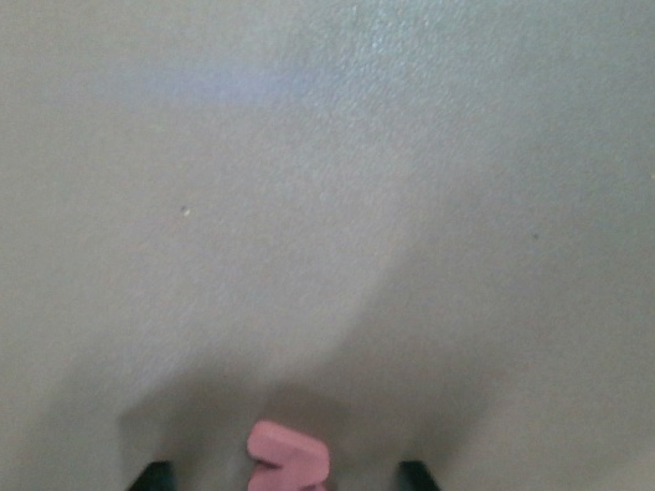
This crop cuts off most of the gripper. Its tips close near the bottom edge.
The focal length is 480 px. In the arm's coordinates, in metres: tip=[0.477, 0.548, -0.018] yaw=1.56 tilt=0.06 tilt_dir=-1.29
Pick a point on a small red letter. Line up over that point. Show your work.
Small red letter: pixel (288, 484)
Where the gripper would land: (287, 474)
Error right in the image ~ 0.003 m
Error up in the image ~ 0.010 m, after correcting for the viewing angle (in raw pixels, the point is below the landing spot)
Image right, in the arm's axes = (cos(yaw), sin(yaw)) = (cos(1.56), sin(1.56)) = (0.011, 1.000)
Image up, in the arm's axes = (-sin(yaw), cos(yaw)) = (-1.000, 0.011)
Move = error right * image right + error up * image up = 0.003 * (0.011, 1.000) + 0.010 * (-1.000, 0.011) = (-0.010, 0.003) m
New position = tip + move = (0.477, 0.548) + (-0.010, 0.003) = (0.467, 0.551) m
Length of the move = sqrt((-0.010)**2 + 0.003**2) = 0.010 m
Lined up to begin with (within 0.02 m)? 0.010 < 0.02, so yes
